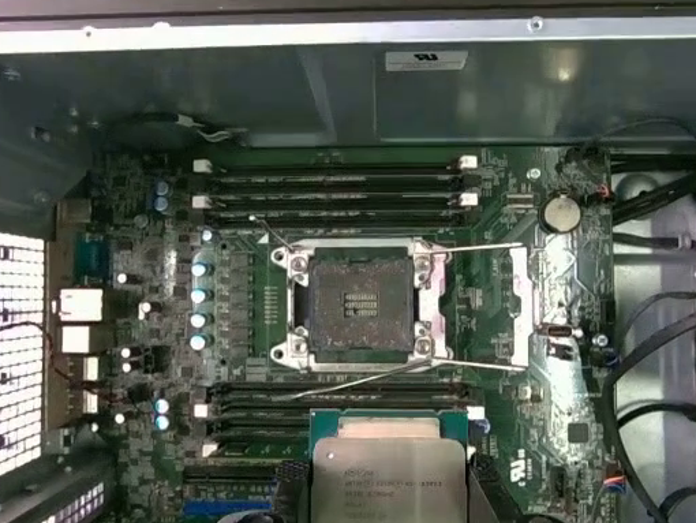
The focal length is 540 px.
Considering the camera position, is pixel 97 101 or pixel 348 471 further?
pixel 97 101

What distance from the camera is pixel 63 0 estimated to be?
0.169 m

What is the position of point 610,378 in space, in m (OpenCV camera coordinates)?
(0.138, 0.062, 0.280)

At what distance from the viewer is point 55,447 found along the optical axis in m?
0.284

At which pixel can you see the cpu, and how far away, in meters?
[386, 508], 0.150 meters

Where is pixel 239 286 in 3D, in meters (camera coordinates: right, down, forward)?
(-0.062, 0.014, 0.310)

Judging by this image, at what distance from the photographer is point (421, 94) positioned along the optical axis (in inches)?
9.46

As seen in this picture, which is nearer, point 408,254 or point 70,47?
point 70,47

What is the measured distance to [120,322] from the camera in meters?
0.315

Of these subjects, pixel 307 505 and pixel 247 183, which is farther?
pixel 247 183

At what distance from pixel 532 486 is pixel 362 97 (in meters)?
0.229

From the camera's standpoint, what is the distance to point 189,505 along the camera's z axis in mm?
305

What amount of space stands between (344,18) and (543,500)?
0.270 meters

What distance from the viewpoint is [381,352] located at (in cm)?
30.5

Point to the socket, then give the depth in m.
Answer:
[360,302], 0.307 m

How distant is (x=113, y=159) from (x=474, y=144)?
0.694 feet

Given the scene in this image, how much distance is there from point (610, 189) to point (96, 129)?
27.2cm

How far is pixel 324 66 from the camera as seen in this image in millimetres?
209

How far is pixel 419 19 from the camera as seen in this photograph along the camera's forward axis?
0.164 m
